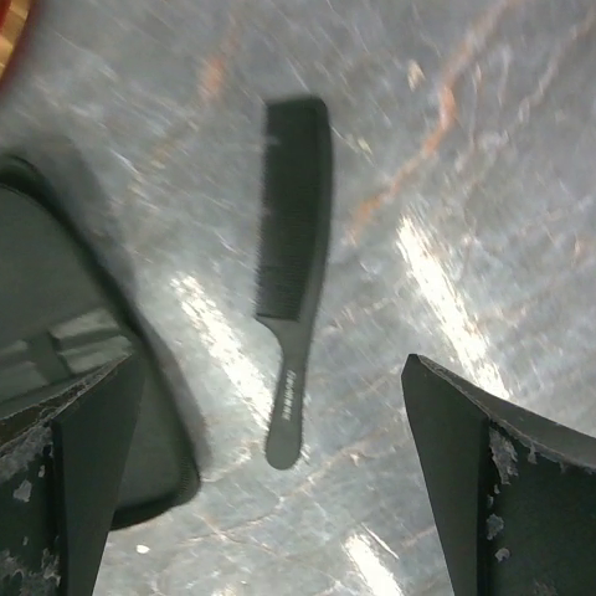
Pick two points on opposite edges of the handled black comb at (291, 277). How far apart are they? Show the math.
True size: about 20.6 cm
Opposite edges: (281, 468), (302, 98)
Size in the image = sqrt((302 - 281)^2 + (468 - 98)^2) = 371 px
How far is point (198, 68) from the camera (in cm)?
23.6
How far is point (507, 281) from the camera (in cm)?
24.7
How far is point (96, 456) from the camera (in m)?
0.112
